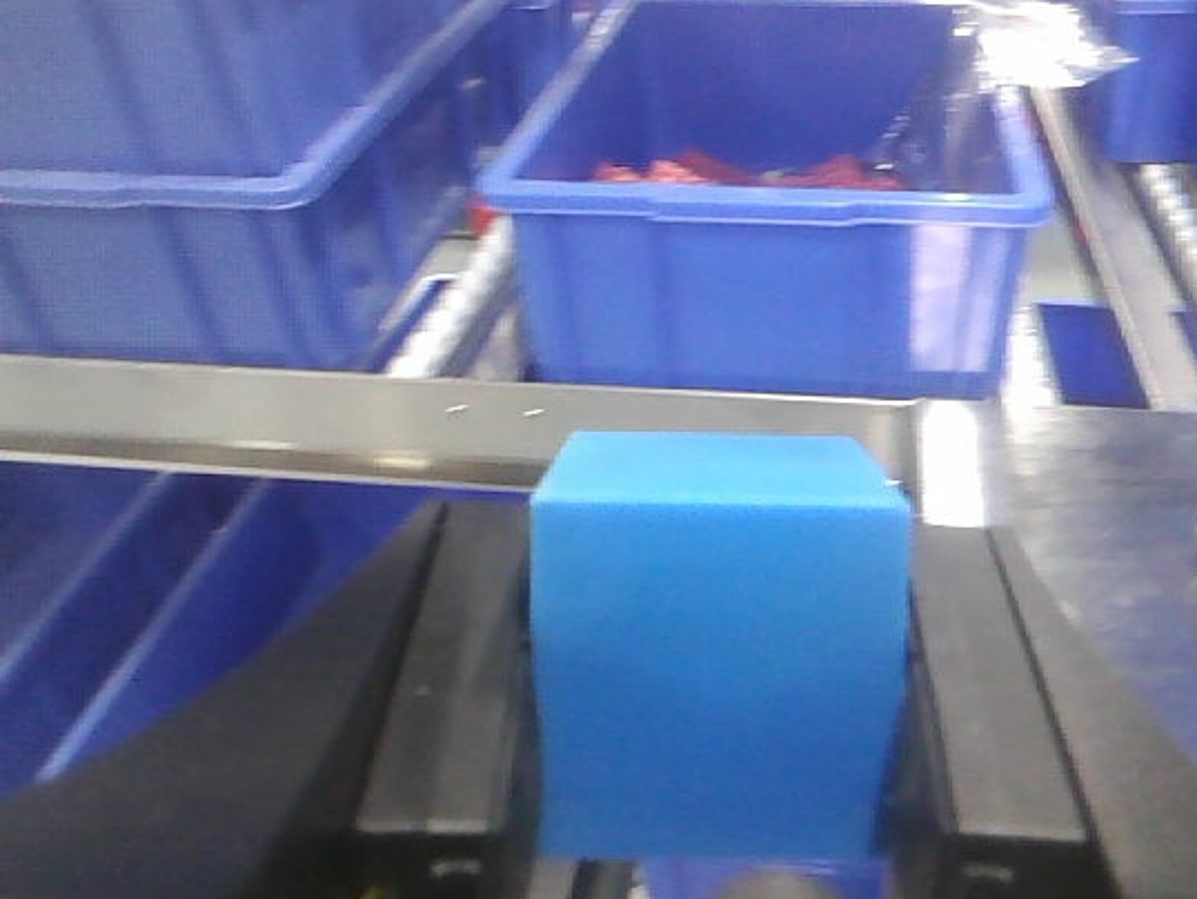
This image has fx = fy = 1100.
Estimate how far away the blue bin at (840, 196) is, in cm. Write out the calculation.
Physical size ≈ 33.5 cm
Edges: (483, 182), (1050, 205)
Size in the image = √((1050 − 483)² + (205 − 182)²) = 567 px
Depth = focal length × physical size ÷ size in the image = 1100 × 33.5 ÷ 567 = 65.0 cm
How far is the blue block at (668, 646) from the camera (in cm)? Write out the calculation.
Physical size ≈ 3.4 cm
Edges: (532, 644), (905, 652)
Size in the image = √((905 − 532)² + (652 − 644)²) = 373 px
Depth = focal length × physical size ÷ size in the image = 1100 × 3.4 ÷ 373 = 10.0 cm
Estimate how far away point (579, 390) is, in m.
0.741
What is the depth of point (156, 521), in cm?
115.9
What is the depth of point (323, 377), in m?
0.754
